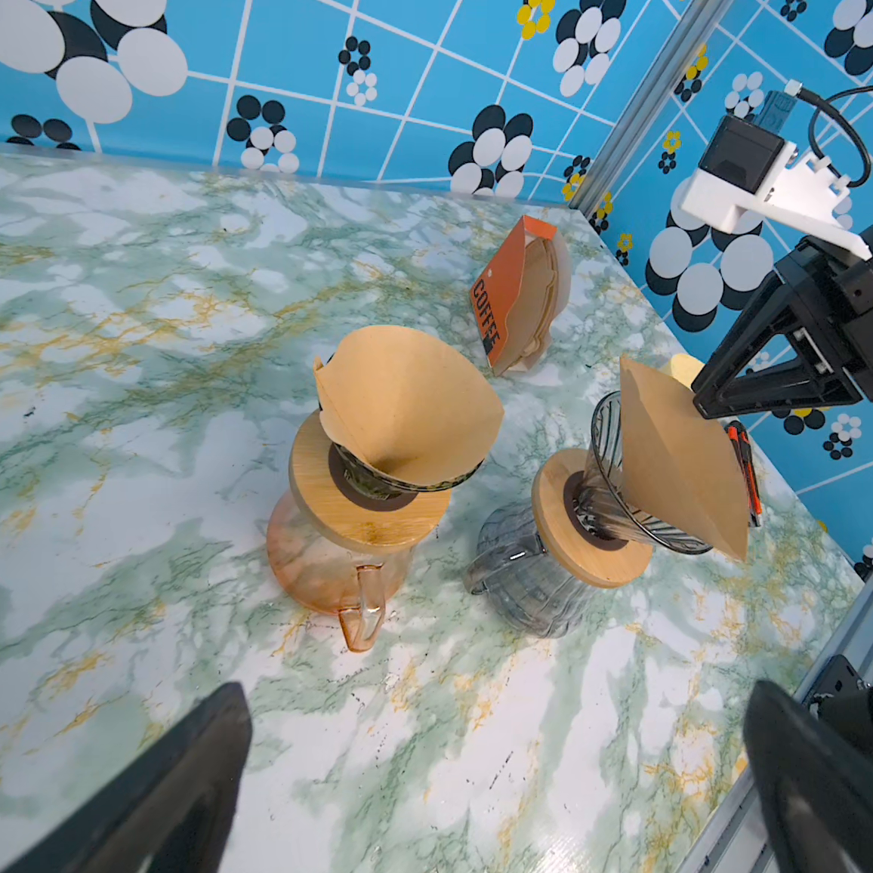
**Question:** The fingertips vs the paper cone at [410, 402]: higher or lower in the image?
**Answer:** Lower.

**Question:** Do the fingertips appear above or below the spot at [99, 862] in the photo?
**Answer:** Above.

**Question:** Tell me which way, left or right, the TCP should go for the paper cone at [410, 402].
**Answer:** Left.

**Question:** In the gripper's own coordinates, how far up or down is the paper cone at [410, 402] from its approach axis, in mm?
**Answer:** 44 mm down.

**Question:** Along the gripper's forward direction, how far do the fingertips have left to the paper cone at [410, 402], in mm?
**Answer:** Roughly 219 mm.

